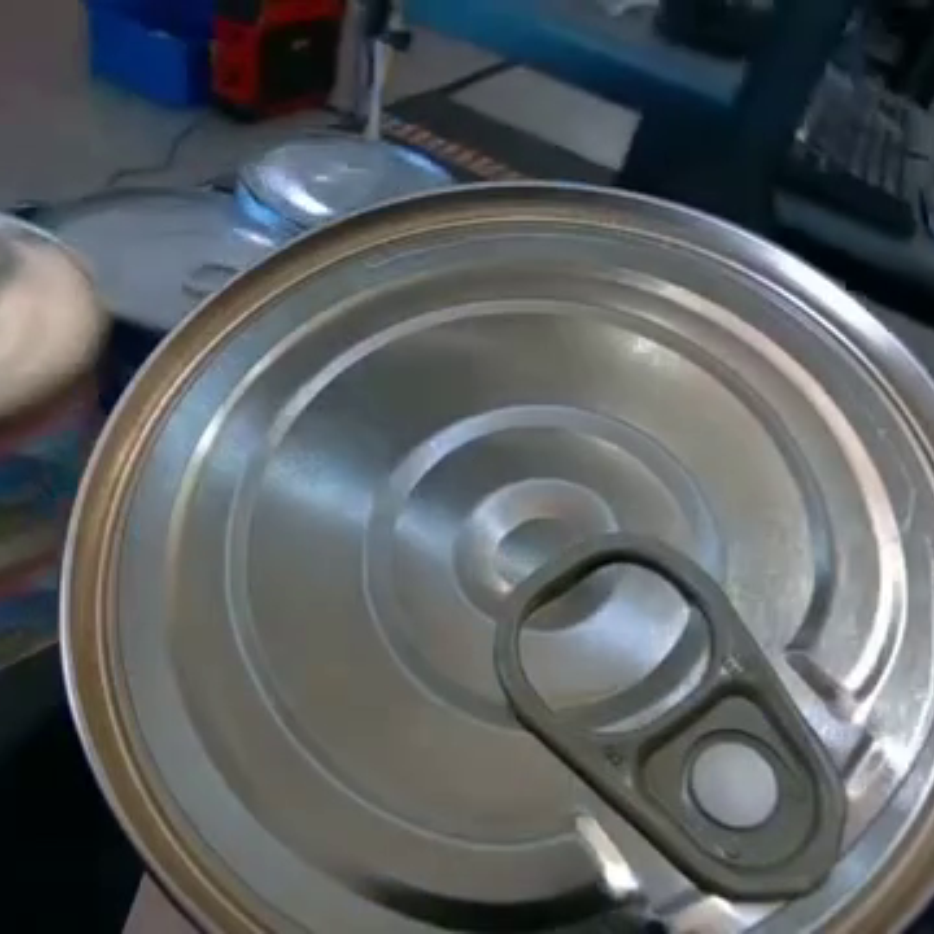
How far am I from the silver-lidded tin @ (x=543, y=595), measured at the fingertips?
34 millimeters.
